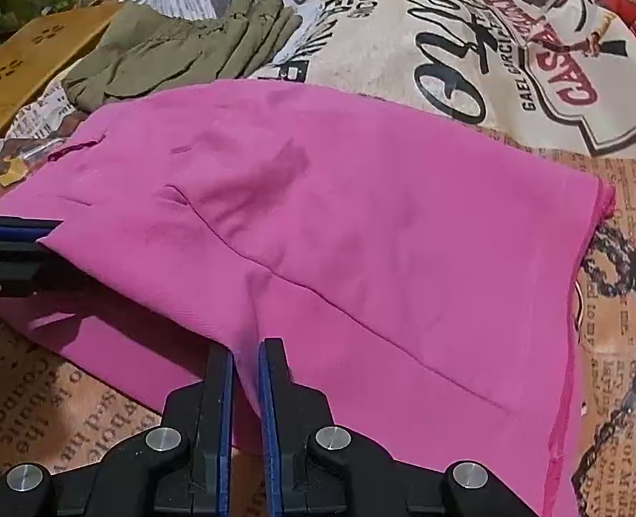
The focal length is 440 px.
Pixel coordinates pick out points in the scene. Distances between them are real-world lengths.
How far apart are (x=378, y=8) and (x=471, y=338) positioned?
0.353 meters

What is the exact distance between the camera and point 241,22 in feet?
1.336

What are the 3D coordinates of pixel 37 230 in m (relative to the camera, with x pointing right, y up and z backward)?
(-0.099, 0.009, -0.134)

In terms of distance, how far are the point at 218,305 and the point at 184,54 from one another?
1.260 ft

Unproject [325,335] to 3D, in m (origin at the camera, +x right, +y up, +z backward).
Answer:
(0.003, -0.026, -0.149)

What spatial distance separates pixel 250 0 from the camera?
0.444 m

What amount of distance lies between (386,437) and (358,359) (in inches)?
1.12

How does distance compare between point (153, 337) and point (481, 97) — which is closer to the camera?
point (153, 337)

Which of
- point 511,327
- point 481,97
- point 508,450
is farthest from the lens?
point 481,97

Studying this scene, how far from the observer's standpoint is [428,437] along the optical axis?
0.135 metres

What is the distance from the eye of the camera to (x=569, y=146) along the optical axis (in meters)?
0.292

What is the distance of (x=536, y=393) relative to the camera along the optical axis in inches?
6.09

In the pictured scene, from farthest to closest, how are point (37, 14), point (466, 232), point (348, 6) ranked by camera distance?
point (37, 14) → point (348, 6) → point (466, 232)

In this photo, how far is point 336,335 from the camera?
0.492 feet

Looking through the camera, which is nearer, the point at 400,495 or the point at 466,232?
the point at 400,495

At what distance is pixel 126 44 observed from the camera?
471 mm

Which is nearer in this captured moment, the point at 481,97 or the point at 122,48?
the point at 481,97

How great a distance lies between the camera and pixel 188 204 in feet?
0.553

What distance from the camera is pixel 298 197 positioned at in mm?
182

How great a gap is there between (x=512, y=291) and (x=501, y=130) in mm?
170

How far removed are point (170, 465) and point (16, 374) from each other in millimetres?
113

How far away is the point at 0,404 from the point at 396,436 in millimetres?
144

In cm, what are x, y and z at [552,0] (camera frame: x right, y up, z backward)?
(28.9, 28.8, -39.7)
